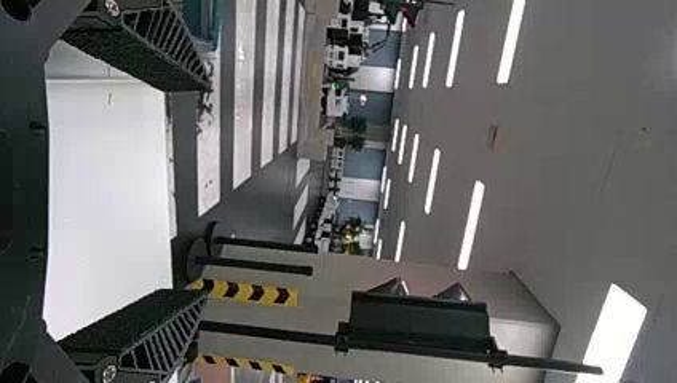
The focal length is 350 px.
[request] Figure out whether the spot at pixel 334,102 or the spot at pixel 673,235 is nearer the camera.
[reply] spot at pixel 673,235
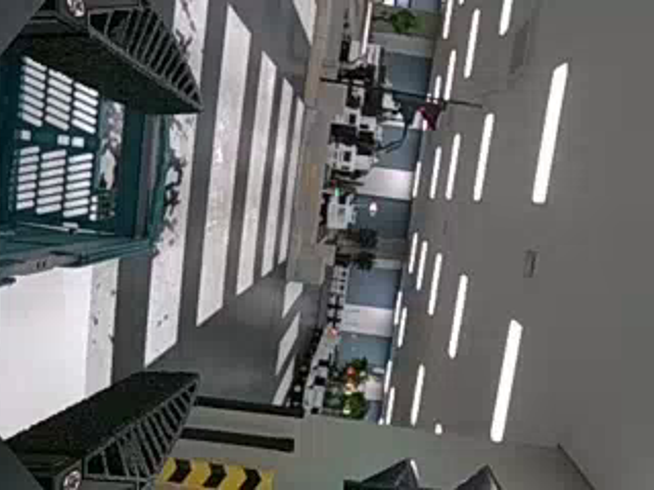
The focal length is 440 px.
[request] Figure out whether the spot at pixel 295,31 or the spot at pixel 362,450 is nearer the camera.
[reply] spot at pixel 362,450
